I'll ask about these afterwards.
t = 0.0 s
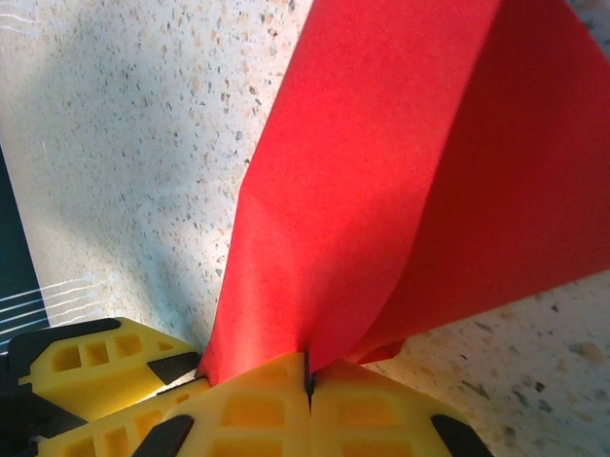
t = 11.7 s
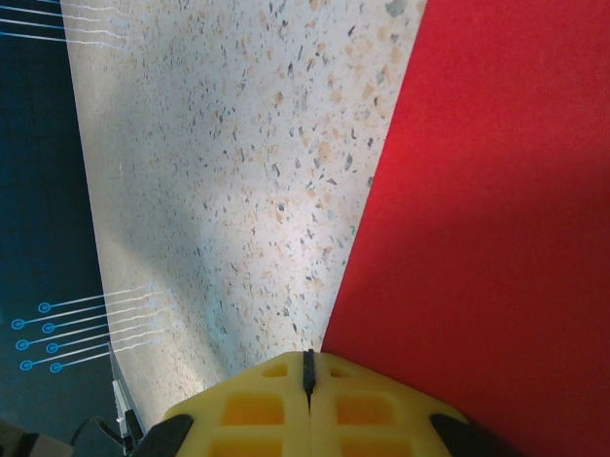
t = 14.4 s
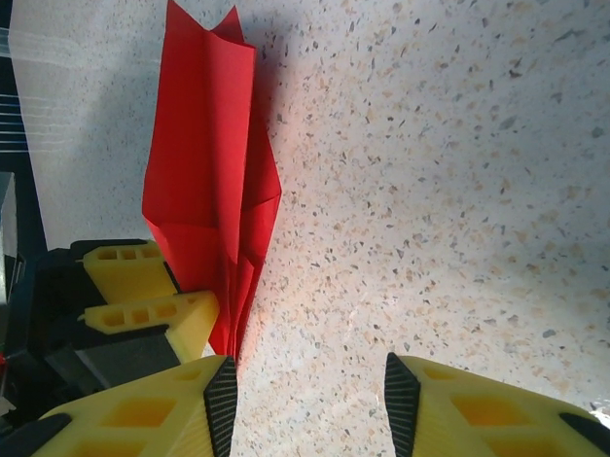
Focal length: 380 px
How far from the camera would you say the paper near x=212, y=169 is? Maybe 17.6 centimeters.
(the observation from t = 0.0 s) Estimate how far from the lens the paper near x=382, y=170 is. 7.2 centimeters or so.
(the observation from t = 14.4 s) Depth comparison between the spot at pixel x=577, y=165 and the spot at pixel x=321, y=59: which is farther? Looks like the spot at pixel x=321, y=59.
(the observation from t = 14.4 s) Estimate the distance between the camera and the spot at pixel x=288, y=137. Roughly 17.2 centimeters.
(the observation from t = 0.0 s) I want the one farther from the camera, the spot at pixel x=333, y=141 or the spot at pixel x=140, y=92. My answer is the spot at pixel x=140, y=92.
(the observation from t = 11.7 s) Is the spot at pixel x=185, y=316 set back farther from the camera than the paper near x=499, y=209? Yes.
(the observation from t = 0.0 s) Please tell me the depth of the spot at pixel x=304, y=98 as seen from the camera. The camera is 8.4 centimeters from the spot at pixel x=304, y=98.
